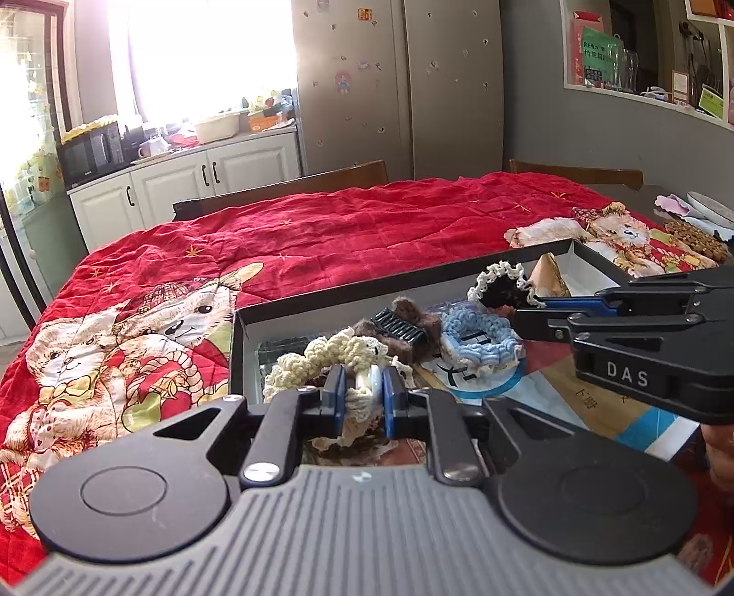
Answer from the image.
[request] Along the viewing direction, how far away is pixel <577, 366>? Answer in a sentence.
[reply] The camera is separated from pixel <577, 366> by 12.7 cm.
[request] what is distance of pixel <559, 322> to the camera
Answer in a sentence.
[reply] In this image, the depth of pixel <559, 322> is roughly 16.3 cm.
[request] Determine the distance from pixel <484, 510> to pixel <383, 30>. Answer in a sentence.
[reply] Going straight from pixel <484, 510> to pixel <383, 30> covers 147.4 cm.
